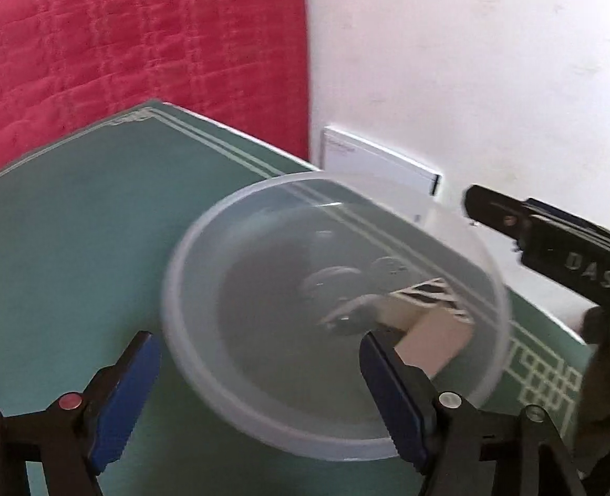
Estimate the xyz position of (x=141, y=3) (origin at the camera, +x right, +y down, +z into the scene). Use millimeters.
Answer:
(-307, -495, 447)

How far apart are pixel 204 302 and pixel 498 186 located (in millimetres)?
748

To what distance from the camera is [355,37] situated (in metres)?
0.735

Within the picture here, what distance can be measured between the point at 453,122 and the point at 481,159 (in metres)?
0.110

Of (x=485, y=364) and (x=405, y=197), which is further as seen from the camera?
(x=405, y=197)

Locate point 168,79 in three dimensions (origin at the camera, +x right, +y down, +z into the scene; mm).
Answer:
(-285, -368, 586)

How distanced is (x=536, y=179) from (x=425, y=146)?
0.307m

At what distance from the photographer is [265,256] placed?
244 mm

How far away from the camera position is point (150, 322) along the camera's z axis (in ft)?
0.649

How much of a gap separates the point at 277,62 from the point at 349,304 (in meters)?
0.785

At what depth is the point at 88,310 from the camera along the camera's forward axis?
0.198m

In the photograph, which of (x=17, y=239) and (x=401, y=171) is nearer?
(x=17, y=239)

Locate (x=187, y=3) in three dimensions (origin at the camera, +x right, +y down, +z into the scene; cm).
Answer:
(-23.2, -52.9, 51.6)

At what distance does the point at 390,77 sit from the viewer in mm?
740

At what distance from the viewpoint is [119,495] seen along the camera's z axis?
11.1cm

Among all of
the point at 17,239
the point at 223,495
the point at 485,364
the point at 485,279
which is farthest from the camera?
the point at 17,239

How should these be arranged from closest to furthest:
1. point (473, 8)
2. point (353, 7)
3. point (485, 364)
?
point (485, 364) < point (473, 8) < point (353, 7)

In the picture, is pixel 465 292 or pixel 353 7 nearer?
pixel 465 292

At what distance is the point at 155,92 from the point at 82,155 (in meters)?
0.284

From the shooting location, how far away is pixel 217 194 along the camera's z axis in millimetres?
310

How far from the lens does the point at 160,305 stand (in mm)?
208

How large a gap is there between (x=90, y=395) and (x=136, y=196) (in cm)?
28.6

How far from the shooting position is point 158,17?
492mm
